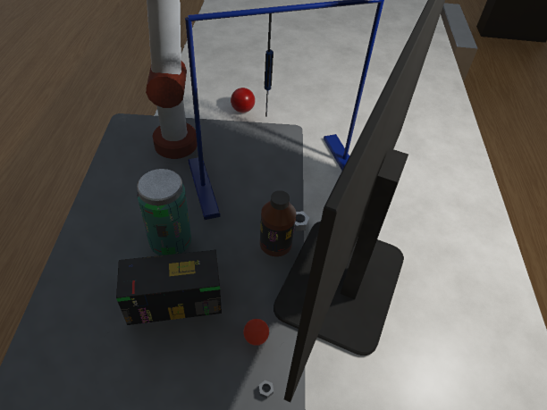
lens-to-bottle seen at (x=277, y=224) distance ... 72.4 centimetres.
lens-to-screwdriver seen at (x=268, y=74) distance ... 73.1 centimetres.
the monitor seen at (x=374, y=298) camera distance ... 73.2 centimetres.
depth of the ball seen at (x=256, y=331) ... 65.4 centimetres.
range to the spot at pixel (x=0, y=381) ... 62.4 centimetres.
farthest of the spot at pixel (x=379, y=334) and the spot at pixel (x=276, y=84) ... The spot at pixel (x=276, y=84).
